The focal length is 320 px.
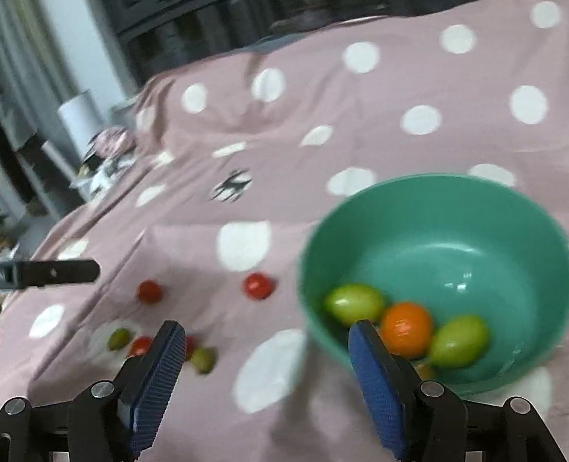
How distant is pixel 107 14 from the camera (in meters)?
1.109

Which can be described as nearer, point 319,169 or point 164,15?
point 319,169

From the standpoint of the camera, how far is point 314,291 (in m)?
0.240

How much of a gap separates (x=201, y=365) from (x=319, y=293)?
11.9cm

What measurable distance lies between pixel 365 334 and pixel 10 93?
1871 millimetres

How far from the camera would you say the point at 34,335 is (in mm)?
351

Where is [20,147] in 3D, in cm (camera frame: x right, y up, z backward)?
(-120.8, 40.4, -108.4)

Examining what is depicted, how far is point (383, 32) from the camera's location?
20.92 inches

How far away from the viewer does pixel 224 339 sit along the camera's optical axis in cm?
28.6

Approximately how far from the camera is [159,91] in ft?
2.304

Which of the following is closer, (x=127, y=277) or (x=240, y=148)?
(x=127, y=277)

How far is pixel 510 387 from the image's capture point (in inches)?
6.62

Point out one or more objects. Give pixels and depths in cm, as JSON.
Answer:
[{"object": "green bowl", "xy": [439, 198], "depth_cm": 27.6}, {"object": "orange", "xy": [406, 327], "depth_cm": 20.7}]

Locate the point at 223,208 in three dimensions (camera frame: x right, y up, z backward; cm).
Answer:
(-9.1, 3.4, -47.8)

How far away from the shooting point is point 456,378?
192 millimetres

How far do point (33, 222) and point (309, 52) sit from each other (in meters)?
2.468

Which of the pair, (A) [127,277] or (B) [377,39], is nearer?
(A) [127,277]

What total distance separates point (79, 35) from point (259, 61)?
1164mm
